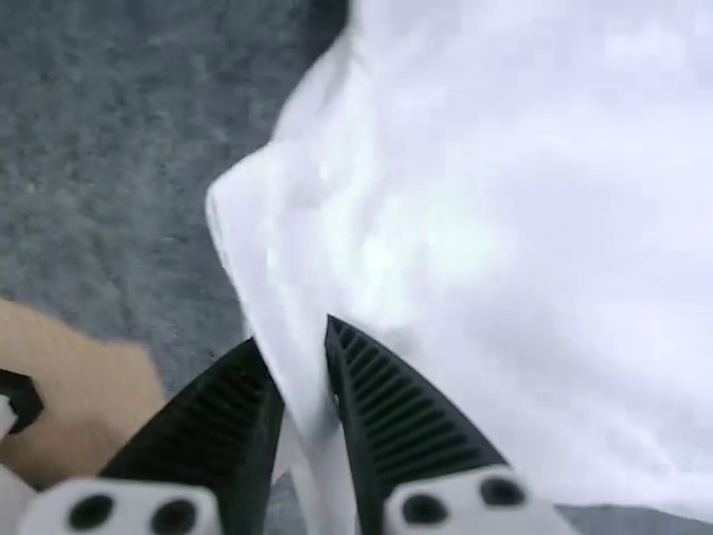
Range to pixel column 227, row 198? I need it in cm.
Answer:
12.6 cm.
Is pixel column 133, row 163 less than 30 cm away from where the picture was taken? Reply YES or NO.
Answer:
YES.
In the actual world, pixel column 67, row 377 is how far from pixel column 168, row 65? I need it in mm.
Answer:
103 mm.
